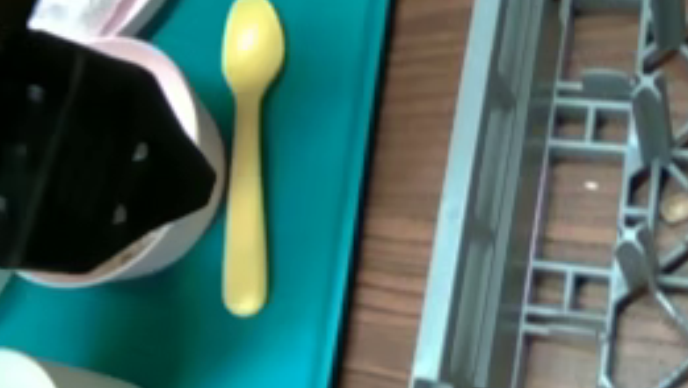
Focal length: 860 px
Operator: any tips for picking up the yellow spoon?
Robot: grip it gently by the handle
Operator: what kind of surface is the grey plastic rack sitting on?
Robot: brown wood-grain surface
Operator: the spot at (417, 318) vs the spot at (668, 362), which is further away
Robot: the spot at (417, 318)
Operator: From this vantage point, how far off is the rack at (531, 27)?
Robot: 12.8 inches
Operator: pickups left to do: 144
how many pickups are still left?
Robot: 144 pickups
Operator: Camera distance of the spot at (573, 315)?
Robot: 13.3 inches
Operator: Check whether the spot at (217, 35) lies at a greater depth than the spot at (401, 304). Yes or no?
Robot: yes
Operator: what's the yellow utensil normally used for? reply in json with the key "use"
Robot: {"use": "scooping, stirring or eating food"}
